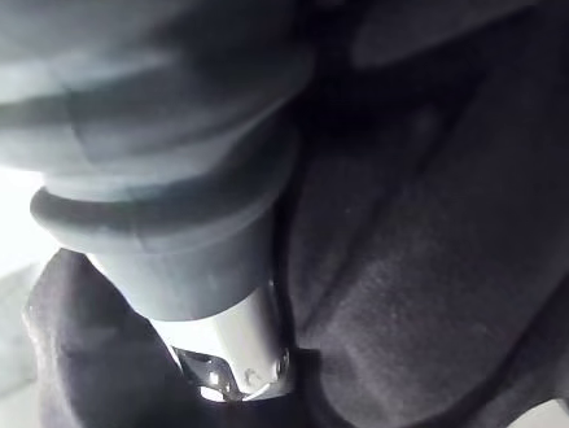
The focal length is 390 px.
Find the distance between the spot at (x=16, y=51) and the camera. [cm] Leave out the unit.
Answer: 7.3
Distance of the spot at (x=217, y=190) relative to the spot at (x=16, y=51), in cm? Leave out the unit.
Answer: 4.2
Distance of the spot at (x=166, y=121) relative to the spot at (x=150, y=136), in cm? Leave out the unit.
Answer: 0.5
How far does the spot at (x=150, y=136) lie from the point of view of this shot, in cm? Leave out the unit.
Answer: 8.0
